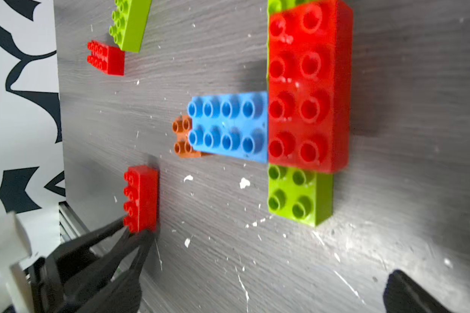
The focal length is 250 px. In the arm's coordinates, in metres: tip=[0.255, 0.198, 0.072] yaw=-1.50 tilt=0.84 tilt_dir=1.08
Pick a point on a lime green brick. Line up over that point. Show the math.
Lime green brick: pixel (301, 189)
Going straight down, the gripper lands at: (344, 231)
Gap right in the picture ≈ -0.013 m
Gap up in the picture ≈ 0.023 m
Picture right, in the arm's axes = (cos(yaw), sin(yaw)) = (cos(-1.50), sin(-1.50)) = (0.071, -0.997)
Picture up, in the arm's axes = (-sin(yaw), cos(yaw)) = (0.997, 0.071)
Move = gap right · picture right + gap up · picture up = -0.013 · (0.071, -0.997) + 0.023 · (0.997, 0.071) = (0.022, 0.015) m
New position = tip + move = (0.255, 0.198) + (0.022, 0.015) = (0.277, 0.213) m
Distance to move = √(0.022² + 0.015²) = 0.027 m
Lined up before moving (within 0.02 m)? 0.027 ≥ 0.02, so no
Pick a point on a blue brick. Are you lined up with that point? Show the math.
Blue brick: pixel (228, 131)
Going straight down, the gripper lands at: (344, 231)
Gap right in the picture ≈ -0.050 m
Gap up in the picture ≈ 0.051 m
Picture right, in the arm's axes = (cos(yaw), sin(yaw)) = (cos(-1.50), sin(-1.50)) = (0.071, -0.997)
Picture up, in the arm's axes = (-sin(yaw), cos(yaw)) = (0.997, 0.071)
Move = gap right · picture right + gap up · picture up = -0.050 · (0.071, -0.997) + 0.051 · (0.997, 0.071) = (0.047, 0.053) m
New position = tip + move = (0.255, 0.198) + (0.047, 0.053) = (0.302, 0.251) m
Distance to move = √(0.047² + 0.053²) = 0.071 m
Lined up (within 0.02 m)? 0.071 ≥ 0.02, so no
